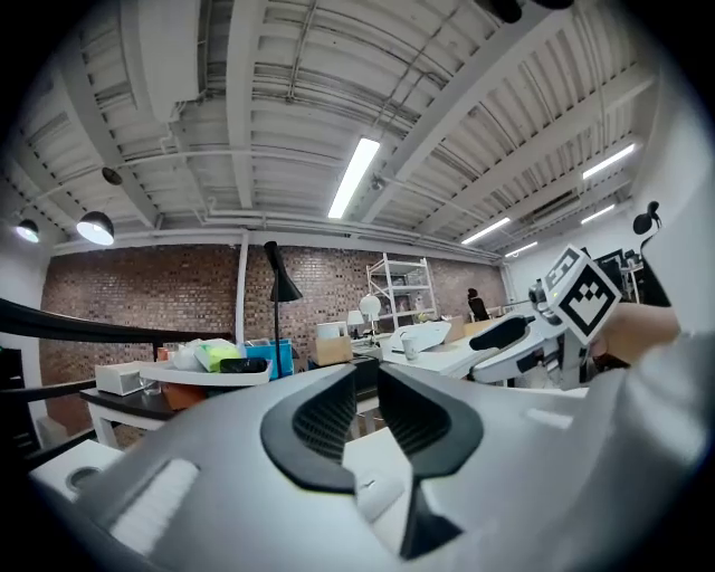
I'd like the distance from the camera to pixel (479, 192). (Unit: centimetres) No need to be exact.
238 cm

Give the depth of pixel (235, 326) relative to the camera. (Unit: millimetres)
2038 mm

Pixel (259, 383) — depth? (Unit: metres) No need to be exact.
0.35 m

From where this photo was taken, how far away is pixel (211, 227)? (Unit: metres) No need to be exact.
2.13 m

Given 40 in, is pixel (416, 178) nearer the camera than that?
no

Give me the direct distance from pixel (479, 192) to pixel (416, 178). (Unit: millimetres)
1204 mm

